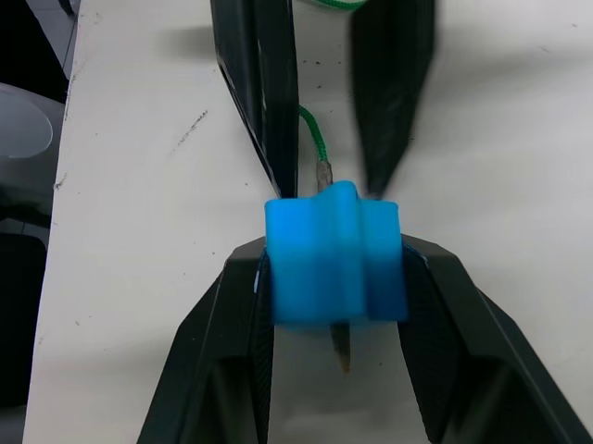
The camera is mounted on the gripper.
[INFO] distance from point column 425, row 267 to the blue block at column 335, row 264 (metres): 0.02
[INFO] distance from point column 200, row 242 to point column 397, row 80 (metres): 0.07
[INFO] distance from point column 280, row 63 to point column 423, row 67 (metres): 0.04
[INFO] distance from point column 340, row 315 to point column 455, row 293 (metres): 0.02
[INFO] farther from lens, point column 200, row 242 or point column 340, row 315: point column 200, row 242
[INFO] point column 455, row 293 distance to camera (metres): 0.07
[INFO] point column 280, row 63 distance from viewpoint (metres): 0.08
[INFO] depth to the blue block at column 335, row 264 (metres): 0.07
